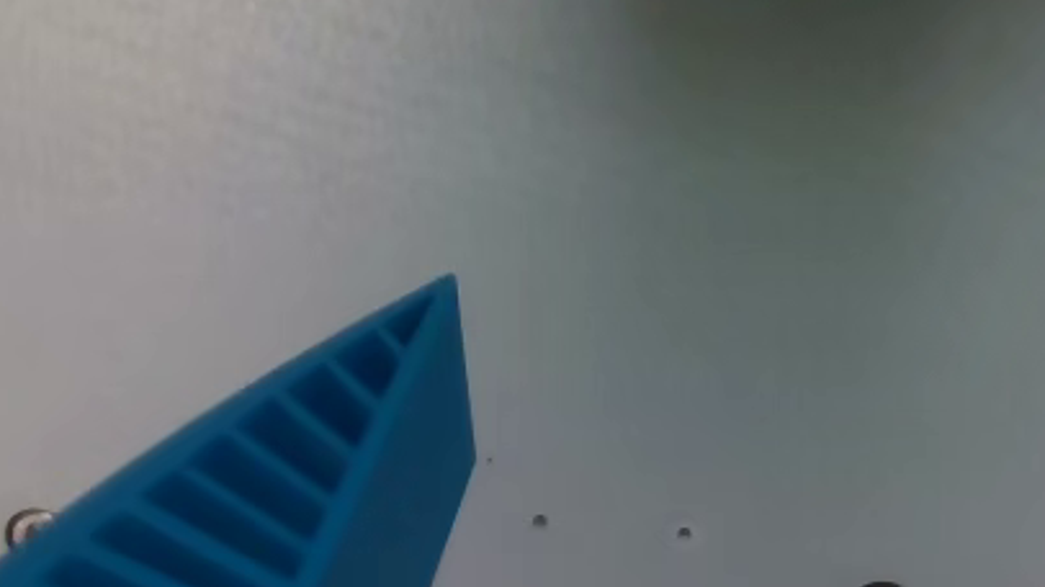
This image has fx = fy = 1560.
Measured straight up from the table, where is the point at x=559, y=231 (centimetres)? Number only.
0.0

